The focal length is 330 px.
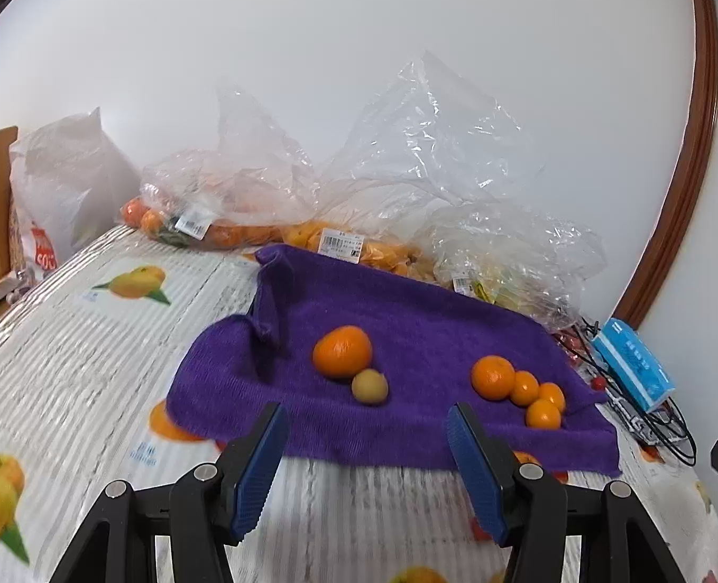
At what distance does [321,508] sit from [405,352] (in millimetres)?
172

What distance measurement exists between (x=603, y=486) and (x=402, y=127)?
1.265ft

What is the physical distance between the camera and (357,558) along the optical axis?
0.12m

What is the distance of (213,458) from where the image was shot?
15.2 cm

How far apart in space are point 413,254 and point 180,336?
30.2cm

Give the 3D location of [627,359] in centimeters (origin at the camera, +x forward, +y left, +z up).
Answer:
(35.7, -40.4, -9.0)

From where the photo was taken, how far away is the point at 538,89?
0.41 metres

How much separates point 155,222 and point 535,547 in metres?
0.42

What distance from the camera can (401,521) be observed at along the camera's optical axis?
5.90 inches

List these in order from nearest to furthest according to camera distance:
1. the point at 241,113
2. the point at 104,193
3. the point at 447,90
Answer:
the point at 241,113 < the point at 447,90 < the point at 104,193

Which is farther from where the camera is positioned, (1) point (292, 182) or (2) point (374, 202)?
(2) point (374, 202)

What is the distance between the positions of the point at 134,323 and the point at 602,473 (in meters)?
0.45

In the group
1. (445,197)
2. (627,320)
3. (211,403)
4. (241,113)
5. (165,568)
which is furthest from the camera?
(627,320)

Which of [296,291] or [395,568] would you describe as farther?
[296,291]

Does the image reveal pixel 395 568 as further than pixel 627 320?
No

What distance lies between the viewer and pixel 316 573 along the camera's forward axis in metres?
0.11

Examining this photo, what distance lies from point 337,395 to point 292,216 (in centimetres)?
17.4

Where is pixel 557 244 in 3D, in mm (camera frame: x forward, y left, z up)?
(266, -187, 49)

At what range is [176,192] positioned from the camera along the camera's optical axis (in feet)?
1.04

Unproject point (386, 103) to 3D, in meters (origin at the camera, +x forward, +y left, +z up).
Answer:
(0.290, -0.026, 0.192)

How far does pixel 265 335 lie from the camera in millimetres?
210

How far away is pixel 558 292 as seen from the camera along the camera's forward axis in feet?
1.18

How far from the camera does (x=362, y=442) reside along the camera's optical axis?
0.17m
